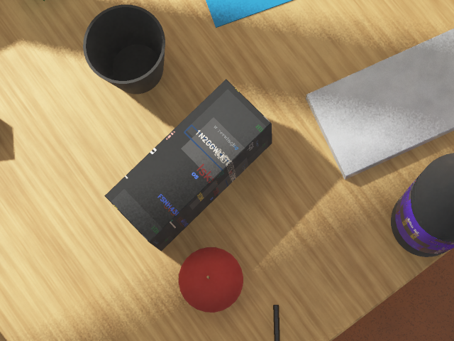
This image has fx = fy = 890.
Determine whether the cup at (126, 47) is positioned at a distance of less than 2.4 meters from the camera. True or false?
True.

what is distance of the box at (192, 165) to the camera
0.896 meters.

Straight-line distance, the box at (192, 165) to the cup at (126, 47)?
0.200 meters.

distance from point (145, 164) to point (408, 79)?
0.306 meters.

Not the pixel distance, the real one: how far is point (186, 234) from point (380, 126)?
0.243 meters.

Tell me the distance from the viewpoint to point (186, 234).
0.979 meters.

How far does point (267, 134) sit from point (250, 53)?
0.128 meters.

